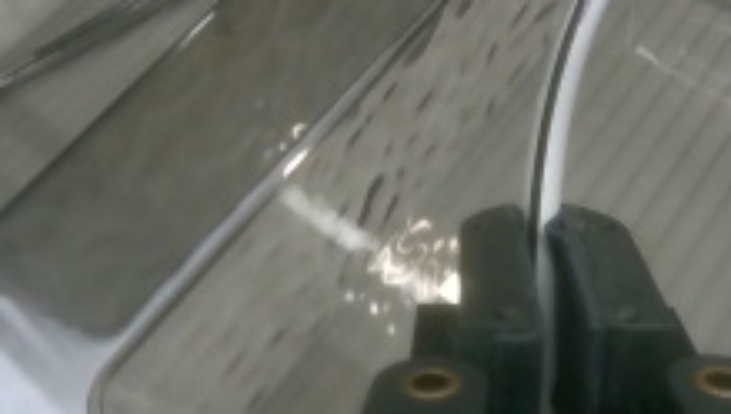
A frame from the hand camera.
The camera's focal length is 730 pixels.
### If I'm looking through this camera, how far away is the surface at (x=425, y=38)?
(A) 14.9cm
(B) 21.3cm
B

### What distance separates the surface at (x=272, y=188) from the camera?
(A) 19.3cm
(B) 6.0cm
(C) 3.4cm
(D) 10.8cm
A

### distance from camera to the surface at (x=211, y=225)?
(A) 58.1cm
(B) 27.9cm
B

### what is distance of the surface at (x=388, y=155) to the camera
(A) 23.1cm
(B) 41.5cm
A

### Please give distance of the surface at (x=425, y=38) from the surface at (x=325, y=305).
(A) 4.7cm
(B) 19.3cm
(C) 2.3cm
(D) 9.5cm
D

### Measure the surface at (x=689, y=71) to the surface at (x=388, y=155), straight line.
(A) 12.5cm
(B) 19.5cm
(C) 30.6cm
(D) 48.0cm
A

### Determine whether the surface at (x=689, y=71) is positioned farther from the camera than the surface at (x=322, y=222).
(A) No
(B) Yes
B

